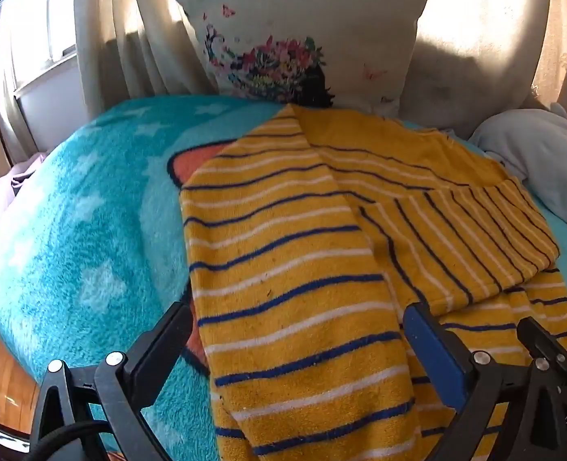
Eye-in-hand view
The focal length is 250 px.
point (418, 262) z-depth (centimetres):
17.6
point (227, 55) z-depth (centimetres):
30.9
point (470, 217) z-depth (centimetres):
20.9
point (343, 124) z-depth (centimetres):
31.8
point (172, 148) z-depth (centimetres):
29.0
point (446, 70) z-depth (centimetres):
32.3
